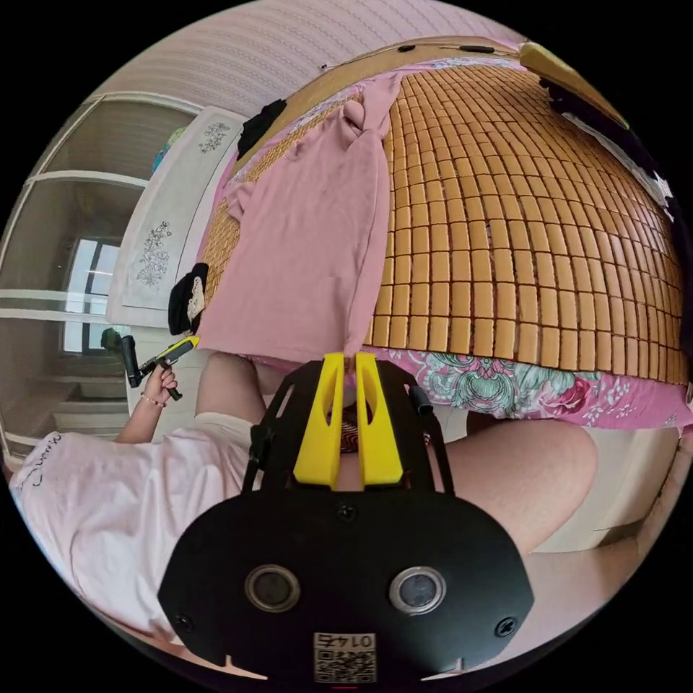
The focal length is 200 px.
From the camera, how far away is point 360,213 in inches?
10.25

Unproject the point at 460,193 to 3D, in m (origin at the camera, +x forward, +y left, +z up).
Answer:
(0.190, -0.151, 0.211)

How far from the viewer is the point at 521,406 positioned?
172mm

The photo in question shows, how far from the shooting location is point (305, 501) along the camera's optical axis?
47 millimetres

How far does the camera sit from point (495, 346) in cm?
17.7

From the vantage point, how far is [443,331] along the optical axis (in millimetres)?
211

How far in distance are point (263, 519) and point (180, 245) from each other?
156.7 cm

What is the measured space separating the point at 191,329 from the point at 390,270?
0.944 meters

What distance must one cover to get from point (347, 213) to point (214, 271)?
2.413 ft

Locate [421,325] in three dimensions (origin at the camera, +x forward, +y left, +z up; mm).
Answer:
(225, -87, 34)

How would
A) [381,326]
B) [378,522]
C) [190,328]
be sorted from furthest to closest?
1. [190,328]
2. [381,326]
3. [378,522]

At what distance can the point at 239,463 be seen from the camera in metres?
0.273

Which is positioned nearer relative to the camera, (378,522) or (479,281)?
(378,522)

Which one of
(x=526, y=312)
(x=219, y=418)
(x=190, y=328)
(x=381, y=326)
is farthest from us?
(x=190, y=328)

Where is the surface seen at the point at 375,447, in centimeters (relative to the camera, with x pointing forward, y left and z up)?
(6.7, -1.0, -3.3)

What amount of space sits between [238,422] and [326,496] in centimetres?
41.1

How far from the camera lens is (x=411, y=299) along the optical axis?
23.5 cm

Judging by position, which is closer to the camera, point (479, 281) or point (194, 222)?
point (479, 281)

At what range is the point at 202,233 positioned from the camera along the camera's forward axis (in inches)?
39.88

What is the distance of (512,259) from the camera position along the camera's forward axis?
0.162 metres

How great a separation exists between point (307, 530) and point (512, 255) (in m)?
0.276

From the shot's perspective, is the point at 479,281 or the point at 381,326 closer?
the point at 479,281

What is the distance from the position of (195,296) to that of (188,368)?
0.768 meters
